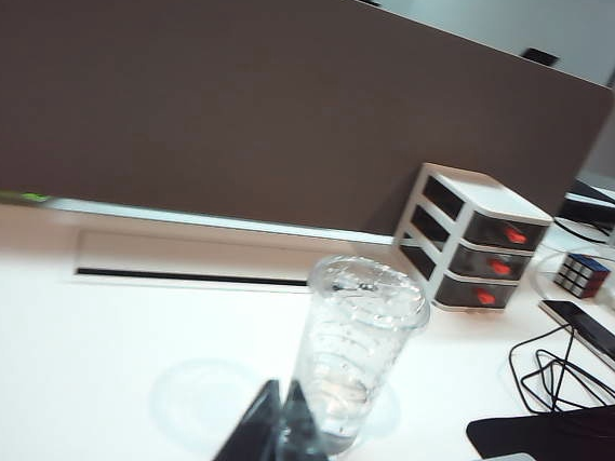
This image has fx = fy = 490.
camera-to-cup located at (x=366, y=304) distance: 35 centimetres
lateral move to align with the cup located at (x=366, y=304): right 3 centimetres
